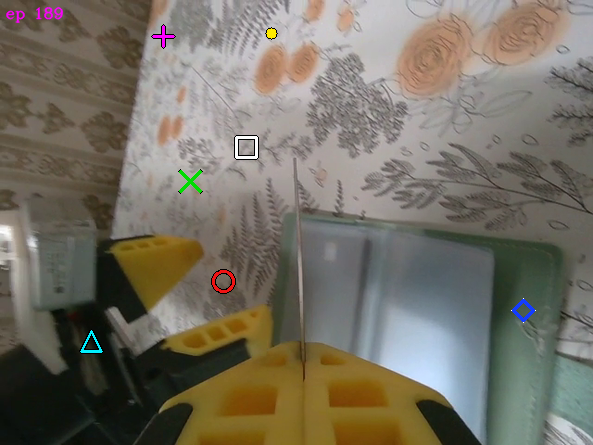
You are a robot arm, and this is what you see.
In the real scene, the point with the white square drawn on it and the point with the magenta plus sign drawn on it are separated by 30 cm, point to point.
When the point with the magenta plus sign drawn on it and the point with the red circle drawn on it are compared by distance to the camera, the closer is the point with the red circle drawn on it.
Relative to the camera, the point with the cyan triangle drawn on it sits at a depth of 19 cm.
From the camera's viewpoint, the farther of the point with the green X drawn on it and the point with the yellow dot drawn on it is the point with the green X drawn on it.
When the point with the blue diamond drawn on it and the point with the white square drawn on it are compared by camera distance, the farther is the point with the white square drawn on it.
